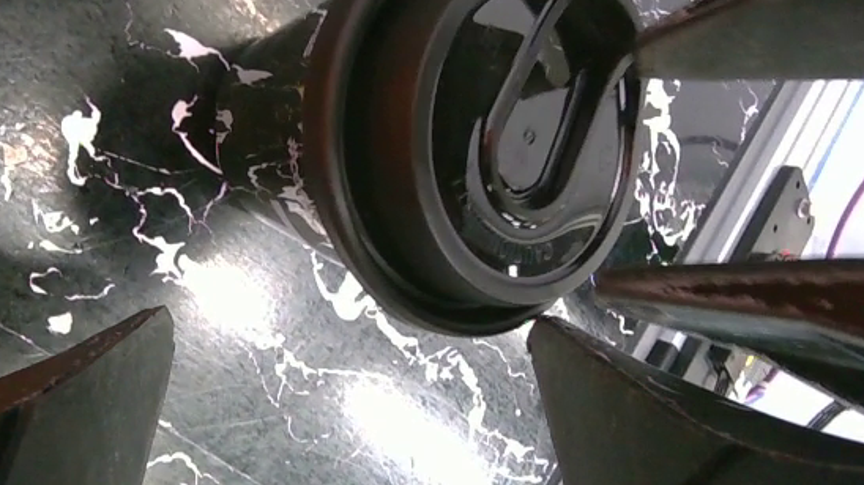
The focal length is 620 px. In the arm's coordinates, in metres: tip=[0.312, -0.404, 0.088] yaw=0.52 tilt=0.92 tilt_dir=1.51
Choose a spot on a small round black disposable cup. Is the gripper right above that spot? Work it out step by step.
Small round black disposable cup: pixel (377, 131)
Spot straight below the gripper: (232, 279)
Offset right in the picture ≈ -0.017 m, after correcting for the viewing angle (in raw pixels, the point is right of the landing spot)
Offset up in the picture ≈ 0.045 m
Picture right, in the arm's axes = (cos(yaw), sin(yaw)) = (cos(0.52), sin(0.52)) = (0.868, 0.497)
Picture up, in the arm's axes = (-sin(yaw), cos(yaw)) = (-0.497, 0.868)
Move = offset right × picture right + offset up × picture up = -0.017 × (0.868, 0.497) + 0.045 × (-0.497, 0.868) = (-0.037, 0.031) m
Target = tip + move = (0.312, -0.404) + (-0.037, 0.031) = (0.275, -0.373) m
Length of the move = √((-0.037)² + 0.031²) = 0.048 m
Lined up (within 0.02 m)? 0.048 ≥ 0.02, so no
